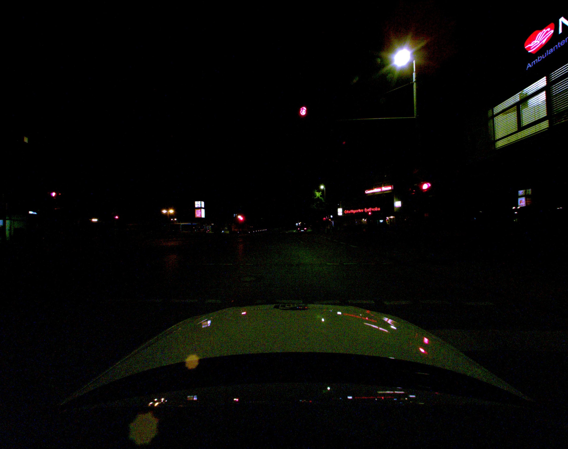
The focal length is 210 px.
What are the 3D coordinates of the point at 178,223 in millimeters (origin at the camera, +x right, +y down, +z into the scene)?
(-25527, 71, 49694)

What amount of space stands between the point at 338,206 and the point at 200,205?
28885mm

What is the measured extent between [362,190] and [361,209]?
3.33 m

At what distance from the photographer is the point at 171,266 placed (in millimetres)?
8193

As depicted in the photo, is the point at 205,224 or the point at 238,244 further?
the point at 205,224

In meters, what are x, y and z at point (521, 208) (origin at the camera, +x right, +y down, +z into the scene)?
(14.67, -0.91, 13.37)

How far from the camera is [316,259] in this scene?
9413 mm

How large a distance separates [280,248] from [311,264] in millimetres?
6041

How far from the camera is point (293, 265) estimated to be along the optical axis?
7993 mm

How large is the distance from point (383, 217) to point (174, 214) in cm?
3299

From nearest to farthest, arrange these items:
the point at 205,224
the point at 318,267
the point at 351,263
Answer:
the point at 318,267, the point at 351,263, the point at 205,224

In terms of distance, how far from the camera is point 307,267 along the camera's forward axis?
24.5 ft

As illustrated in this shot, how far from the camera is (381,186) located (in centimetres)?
3465

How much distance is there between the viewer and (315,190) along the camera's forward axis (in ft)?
124

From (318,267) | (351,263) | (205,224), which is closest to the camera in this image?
(318,267)

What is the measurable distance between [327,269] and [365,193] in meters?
32.5

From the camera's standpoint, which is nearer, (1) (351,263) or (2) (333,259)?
(1) (351,263)

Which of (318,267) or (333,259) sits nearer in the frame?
(318,267)

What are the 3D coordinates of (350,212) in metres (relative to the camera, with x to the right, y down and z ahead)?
(11.41, -1.96, 39.00)

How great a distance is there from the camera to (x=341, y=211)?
41.8m

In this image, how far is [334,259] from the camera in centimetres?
944

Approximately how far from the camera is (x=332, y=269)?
7.26 metres

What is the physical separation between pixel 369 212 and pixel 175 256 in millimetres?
26272
